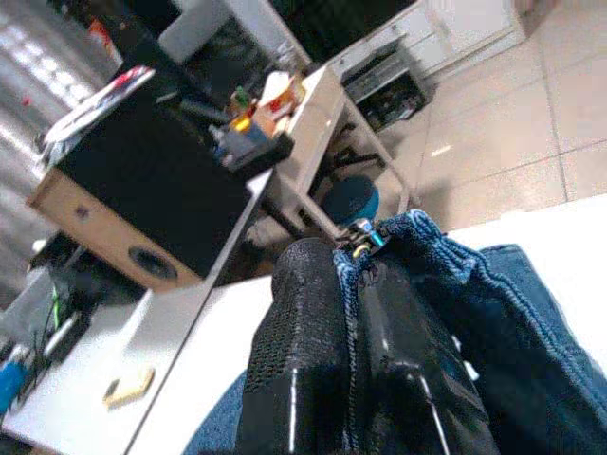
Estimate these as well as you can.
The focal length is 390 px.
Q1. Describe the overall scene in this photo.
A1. A black gripper is holding a piece of blue fabric over a white tabletop in a tilted view of an indoor workspace. Behind it are a large dark box with a wood-coloured panel, a cluttered desk and a shiny tiled floor. The left side of the background is blurry and full of assorted items.

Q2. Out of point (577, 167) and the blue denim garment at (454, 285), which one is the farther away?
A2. Point (577, 167)

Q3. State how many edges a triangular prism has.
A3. A triangular prism has nine edges.

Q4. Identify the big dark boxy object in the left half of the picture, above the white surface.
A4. It is a black box-like object with a light wood-coloured front panel that has a round dark opening.

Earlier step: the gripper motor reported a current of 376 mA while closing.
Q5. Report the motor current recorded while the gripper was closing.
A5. 376 mA

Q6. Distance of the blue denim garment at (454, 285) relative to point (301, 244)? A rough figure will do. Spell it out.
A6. Three centimetres

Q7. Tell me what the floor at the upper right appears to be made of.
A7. It appears to be made of glossy beige tiles.

